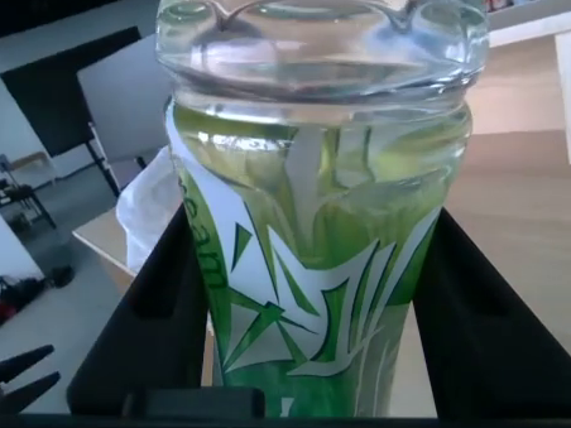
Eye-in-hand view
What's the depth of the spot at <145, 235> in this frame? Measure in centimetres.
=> The depth is 75.3 centimetres.
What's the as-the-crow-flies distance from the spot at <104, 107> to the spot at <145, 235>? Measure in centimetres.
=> I get 66.3 centimetres.
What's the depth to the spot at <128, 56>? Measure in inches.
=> Looks like 43.6 inches.
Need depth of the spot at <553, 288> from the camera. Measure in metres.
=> I'd say 0.362 metres.
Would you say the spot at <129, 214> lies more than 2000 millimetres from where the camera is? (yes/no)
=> no
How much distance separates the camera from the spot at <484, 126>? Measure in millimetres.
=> Roughly 666 millimetres.
